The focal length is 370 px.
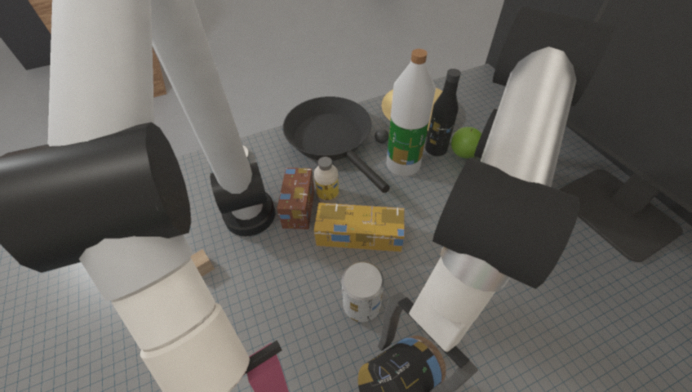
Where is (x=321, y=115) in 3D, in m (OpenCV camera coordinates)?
(-0.071, -0.236, 1.081)

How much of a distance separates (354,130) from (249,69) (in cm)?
194.3

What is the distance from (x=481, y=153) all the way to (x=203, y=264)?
0.618 meters

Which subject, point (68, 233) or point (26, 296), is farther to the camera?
point (26, 296)

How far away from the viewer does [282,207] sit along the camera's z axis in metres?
0.783

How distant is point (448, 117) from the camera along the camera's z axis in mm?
872

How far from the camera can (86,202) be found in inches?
9.36

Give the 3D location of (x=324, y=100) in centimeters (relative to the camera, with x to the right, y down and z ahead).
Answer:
(-6.3, -27.6, 107.2)

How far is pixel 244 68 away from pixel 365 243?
2303mm

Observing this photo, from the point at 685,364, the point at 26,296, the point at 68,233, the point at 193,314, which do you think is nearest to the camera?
the point at 68,233

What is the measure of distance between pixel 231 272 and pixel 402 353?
0.404 meters

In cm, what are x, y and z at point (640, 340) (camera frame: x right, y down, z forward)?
(53.9, 26.3, 67.4)

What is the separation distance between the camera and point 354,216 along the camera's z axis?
78.3 centimetres

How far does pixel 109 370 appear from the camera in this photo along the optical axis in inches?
26.03

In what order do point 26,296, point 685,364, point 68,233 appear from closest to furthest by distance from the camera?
point 68,233 < point 685,364 < point 26,296

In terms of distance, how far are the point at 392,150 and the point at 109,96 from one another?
0.684 metres

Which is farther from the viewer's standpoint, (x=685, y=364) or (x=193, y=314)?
(x=685, y=364)

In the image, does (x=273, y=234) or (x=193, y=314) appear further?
(x=273, y=234)

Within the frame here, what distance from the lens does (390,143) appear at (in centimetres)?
88.4

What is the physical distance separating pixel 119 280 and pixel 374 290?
437mm

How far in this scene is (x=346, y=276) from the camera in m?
0.645

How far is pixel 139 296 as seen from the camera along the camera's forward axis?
0.863ft

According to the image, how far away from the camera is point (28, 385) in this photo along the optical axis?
2.126ft
